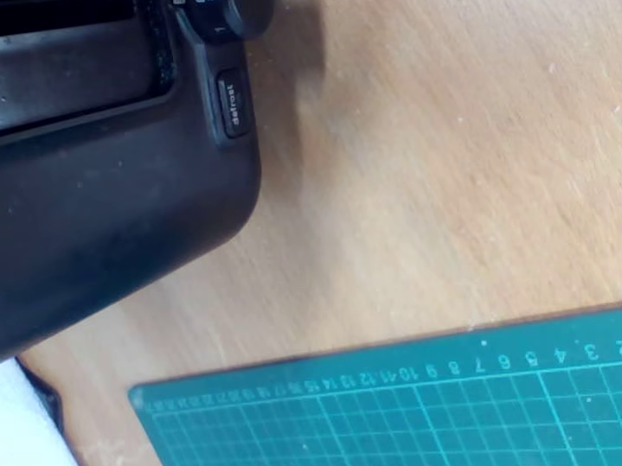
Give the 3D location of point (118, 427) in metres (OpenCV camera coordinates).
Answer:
(-0.175, 0.176, 0.579)

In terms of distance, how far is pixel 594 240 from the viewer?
0.295 meters

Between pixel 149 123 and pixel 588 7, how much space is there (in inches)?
7.42

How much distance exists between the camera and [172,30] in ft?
0.930

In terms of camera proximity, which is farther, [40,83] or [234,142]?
[234,142]

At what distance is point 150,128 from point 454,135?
0.145 m

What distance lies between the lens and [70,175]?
0.247m

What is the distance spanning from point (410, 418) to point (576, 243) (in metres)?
0.152

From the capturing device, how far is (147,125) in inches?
10.79

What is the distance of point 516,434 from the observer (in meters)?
0.348

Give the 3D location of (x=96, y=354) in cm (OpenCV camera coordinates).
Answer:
(-18.6, 10.6, 55.8)

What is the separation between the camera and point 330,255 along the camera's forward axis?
0.384 metres

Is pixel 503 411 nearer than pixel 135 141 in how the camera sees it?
No

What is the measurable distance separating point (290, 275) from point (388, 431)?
0.117 meters

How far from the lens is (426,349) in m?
0.364

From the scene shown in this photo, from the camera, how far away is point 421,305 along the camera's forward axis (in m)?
0.359

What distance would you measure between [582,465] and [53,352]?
464 mm

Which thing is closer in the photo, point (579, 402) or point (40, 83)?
point (40, 83)

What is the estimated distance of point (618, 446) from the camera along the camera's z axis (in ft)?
1.043

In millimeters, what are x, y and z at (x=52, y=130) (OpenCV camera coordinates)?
(-95, -38, 241)

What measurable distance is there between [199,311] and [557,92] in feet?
0.946
